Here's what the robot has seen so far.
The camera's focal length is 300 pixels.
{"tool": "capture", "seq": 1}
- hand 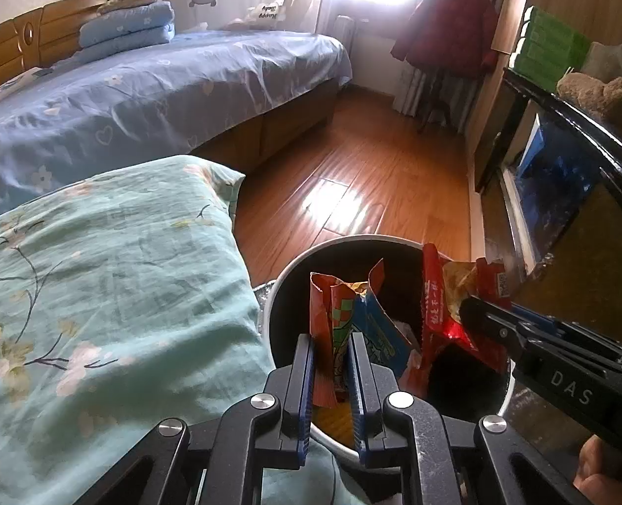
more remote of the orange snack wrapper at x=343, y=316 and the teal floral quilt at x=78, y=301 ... The teal floral quilt.
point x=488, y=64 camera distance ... 50 inches.
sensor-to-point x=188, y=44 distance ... 39 inches.
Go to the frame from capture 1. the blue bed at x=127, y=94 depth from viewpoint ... 18 inches.
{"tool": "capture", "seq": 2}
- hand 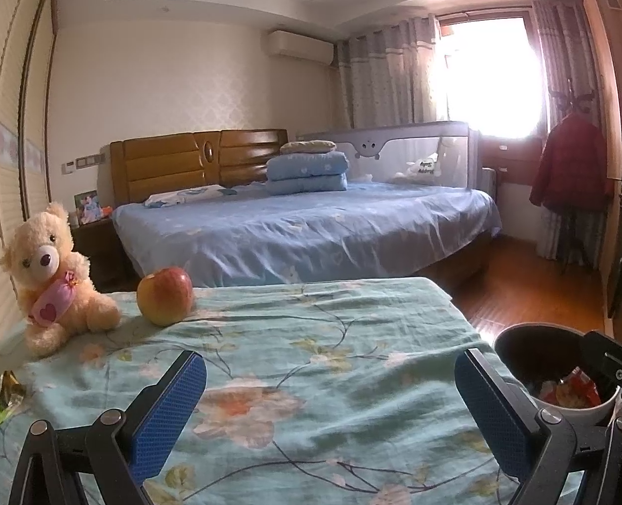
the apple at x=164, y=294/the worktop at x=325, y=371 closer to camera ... The worktop.
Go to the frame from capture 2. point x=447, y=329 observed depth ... 14 inches.
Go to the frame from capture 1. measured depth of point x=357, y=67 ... 81 inches.
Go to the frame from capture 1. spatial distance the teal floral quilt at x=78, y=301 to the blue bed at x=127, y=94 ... 19 inches.
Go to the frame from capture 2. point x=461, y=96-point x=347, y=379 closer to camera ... Point x=347, y=379.
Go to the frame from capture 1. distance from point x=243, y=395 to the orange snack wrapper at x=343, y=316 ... 3 inches.
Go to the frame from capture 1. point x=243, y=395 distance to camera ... 5 inches.
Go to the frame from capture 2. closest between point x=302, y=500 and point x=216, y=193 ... Point x=302, y=500.
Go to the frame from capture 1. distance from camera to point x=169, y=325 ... 7 inches.
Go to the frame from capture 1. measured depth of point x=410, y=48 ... 62 inches.
